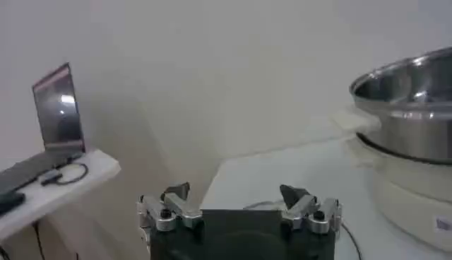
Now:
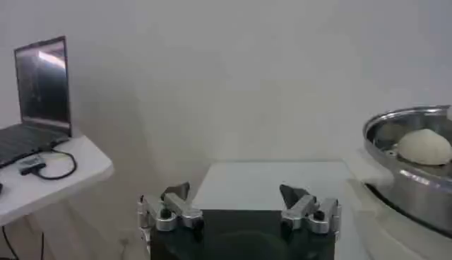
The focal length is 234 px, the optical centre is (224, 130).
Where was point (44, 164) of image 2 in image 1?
[60, 175]
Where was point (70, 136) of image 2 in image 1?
[84, 151]
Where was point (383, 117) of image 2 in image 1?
[371, 75]
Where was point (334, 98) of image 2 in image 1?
[328, 74]
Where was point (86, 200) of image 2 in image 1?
[112, 219]
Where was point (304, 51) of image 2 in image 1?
[289, 34]
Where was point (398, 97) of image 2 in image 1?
[393, 59]
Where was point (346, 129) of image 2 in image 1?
[348, 103]
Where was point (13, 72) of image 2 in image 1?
[34, 108]
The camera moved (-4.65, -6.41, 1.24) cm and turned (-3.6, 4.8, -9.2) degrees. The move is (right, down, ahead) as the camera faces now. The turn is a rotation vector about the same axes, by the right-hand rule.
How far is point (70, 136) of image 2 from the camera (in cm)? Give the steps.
Match in image 1: (84, 151)
Lens distortion: small
With the camera's turn undone = (84, 151) rotated by (3.6, -4.8, 9.2) degrees = (56, 112)
Shift in y = 112 − 136 = -24 px
Pixels from centre = 112 − 130 = -18 px
Depth = (focal length × move down − pixels from centre × move ahead) ÷ shift = (234 × (-6.41) − (-18) × 1.24) ÷ (-24) = (-1499.94 − (-22.32)) ÷ (-24) = -1477.62 ÷ (-24) = 61.6 cm
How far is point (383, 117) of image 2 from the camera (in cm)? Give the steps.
Match in image 1: (371, 75)
Lens distortion: small
With the camera's turn undone = (371, 75) rotated by (3.6, -4.8, 9.2) degrees = (354, 84)
Shift in y = 84 − 117 = -33 px
Pixels from centre = 84 − 130 = -46 px
Depth = (focal length × move down − pixels from centre × move ahead) ÷ shift = (234 × (-6.41) − (-46) × 1.24) ÷ (-33) = (-1499.94 − (-57.04)) ÷ (-33) = -1442.9 ÷ (-33) = 43.7 cm
